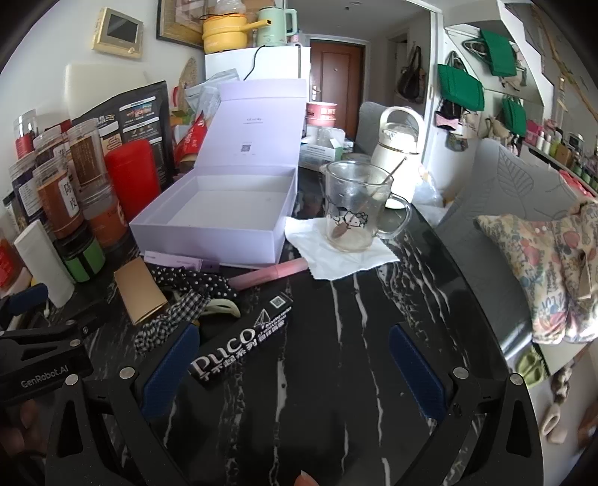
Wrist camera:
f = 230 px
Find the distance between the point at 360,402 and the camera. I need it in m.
0.164 m
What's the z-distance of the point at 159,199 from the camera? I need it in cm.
33.6 cm
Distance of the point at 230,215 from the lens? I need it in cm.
38.3 cm
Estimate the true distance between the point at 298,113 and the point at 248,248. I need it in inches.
14.4 in
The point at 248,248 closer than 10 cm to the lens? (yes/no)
no
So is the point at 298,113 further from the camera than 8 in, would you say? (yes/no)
yes
